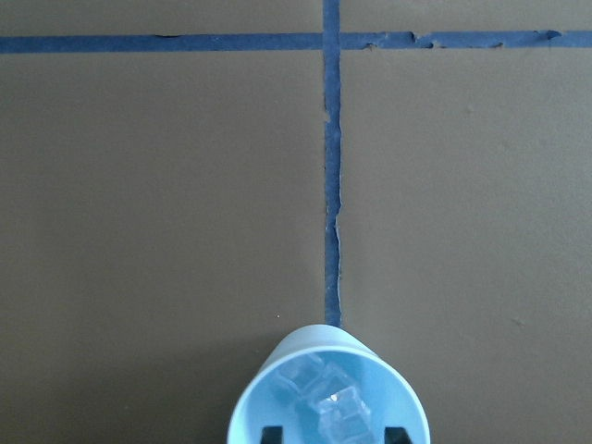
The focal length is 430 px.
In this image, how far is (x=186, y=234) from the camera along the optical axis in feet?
0.809

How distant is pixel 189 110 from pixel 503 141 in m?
0.183

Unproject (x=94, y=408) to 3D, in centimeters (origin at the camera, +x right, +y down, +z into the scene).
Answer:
(-11.6, 10.8, 24.5)

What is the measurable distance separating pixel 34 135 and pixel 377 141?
19.9cm

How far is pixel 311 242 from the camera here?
0.247 m

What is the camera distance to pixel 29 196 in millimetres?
247

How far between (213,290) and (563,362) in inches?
8.12

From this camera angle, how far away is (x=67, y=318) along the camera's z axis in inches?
9.69

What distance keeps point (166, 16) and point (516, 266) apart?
249 mm

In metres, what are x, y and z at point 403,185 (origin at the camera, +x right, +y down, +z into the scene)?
(0.062, -0.020, 0.247)

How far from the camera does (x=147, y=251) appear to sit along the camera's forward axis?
0.247 m

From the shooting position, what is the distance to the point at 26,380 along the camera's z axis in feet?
0.806

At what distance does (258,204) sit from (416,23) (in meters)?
0.139

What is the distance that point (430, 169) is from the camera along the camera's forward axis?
0.810 ft

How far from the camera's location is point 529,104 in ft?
0.811

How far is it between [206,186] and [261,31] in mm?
95

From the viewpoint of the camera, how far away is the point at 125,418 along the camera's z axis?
0.245 meters

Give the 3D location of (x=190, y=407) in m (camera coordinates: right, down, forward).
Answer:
(-0.061, 0.107, 0.245)
